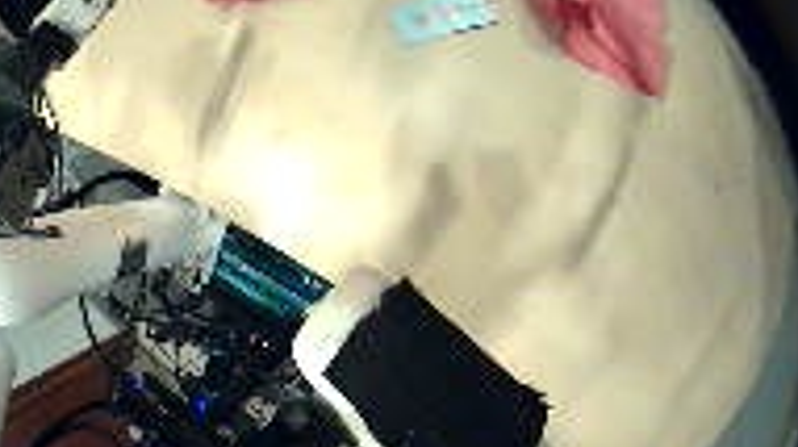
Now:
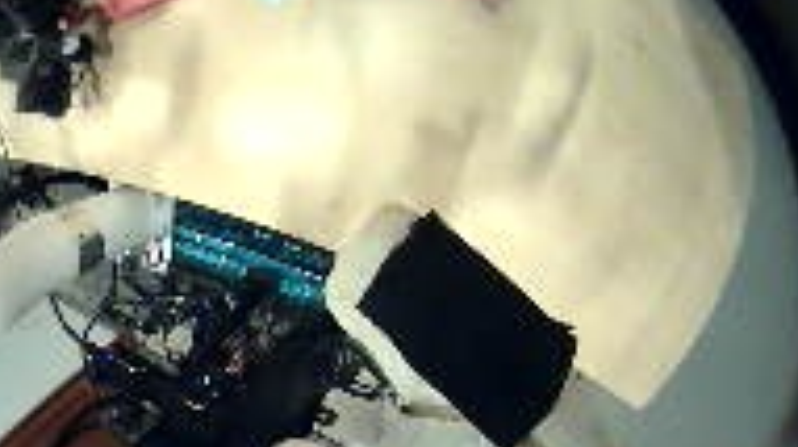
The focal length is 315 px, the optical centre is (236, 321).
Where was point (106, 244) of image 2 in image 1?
[149, 254]
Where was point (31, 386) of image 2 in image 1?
[24, 362]
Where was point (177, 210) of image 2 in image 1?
[226, 234]
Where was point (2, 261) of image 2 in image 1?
[36, 253]
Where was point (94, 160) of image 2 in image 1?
[150, 161]
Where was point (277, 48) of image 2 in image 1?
[384, 97]
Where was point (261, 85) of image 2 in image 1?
[356, 132]
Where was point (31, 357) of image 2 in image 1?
[30, 332]
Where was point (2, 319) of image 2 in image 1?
[23, 317]
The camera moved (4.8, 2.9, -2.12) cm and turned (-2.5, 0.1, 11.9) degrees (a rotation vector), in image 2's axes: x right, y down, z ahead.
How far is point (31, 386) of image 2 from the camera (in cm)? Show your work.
Match in image 1: (24, 362)
Lens distortion: too large to triangulate
Estimated depth ≈ 152.3 cm
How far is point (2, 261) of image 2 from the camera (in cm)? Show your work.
Match in image 1: (36, 253)
Lens distortion: too large to triangulate
Estimated depth ≈ 28.6 cm
